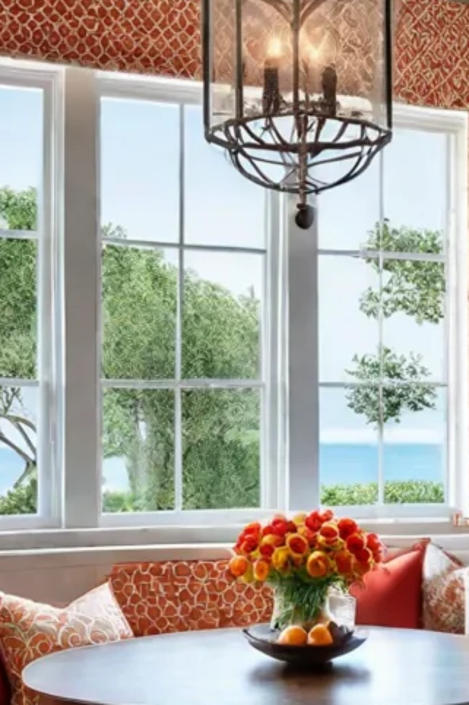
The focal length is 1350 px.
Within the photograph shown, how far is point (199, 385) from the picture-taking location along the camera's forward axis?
4550 millimetres

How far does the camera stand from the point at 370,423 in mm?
4812

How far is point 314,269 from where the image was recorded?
471cm

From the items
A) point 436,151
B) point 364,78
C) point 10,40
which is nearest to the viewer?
point 364,78

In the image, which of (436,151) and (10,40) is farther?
(436,151)

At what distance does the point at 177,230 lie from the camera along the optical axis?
4.56 meters

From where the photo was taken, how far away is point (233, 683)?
9.71 ft

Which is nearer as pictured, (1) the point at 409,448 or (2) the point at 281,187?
(2) the point at 281,187

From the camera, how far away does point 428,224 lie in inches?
196

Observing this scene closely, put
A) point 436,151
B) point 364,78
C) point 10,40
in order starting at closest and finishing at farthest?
point 364,78, point 10,40, point 436,151

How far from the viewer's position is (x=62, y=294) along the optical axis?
14.1ft

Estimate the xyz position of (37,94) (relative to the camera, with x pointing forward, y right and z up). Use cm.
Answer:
(437, -63, 82)

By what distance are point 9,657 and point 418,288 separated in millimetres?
2074

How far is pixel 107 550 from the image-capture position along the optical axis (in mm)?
4187

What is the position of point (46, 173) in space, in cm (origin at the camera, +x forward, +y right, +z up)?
(436, -60, 57)

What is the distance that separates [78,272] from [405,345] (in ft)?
4.19

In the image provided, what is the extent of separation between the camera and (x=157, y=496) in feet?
14.6

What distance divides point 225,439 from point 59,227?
91cm

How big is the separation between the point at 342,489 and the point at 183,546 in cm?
72

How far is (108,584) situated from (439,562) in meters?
1.13

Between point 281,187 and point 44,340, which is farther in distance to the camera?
point 44,340

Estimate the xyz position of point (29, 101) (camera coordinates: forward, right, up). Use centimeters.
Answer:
(436, -65, 80)

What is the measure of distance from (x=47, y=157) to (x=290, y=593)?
1829 mm
